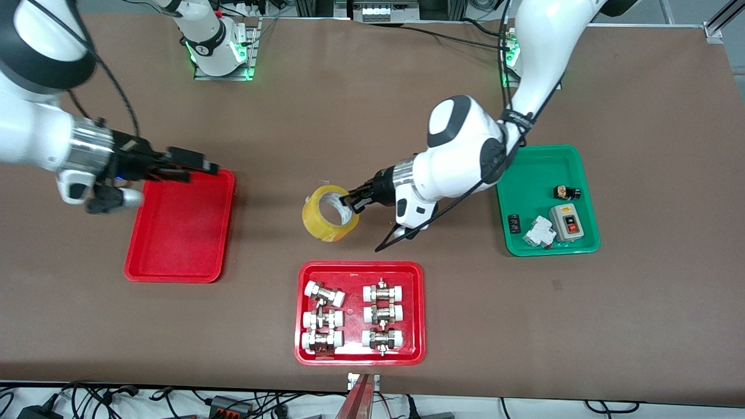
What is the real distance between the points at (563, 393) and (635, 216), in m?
0.551
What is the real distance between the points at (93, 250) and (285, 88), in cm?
74.6
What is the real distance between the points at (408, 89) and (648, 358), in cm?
101.7
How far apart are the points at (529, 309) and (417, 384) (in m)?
0.360
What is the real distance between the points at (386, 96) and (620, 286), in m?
0.881
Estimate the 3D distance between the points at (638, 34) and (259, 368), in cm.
163.4
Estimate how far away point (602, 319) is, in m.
1.018
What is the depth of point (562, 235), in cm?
105.4
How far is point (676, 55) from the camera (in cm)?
130.2
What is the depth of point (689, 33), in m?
1.332
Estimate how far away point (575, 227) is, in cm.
104.3
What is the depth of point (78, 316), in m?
1.020
